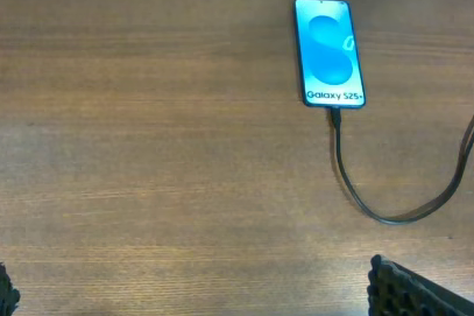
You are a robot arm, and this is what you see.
Input: if the hand moves 20 centimeters straight ahead, does it still fall short of the phone seen at (326, 42)
Output: yes
Input: Lateral offset direction of the phone seen at (326, 42) relative to the TCP: left or right?
Output: right
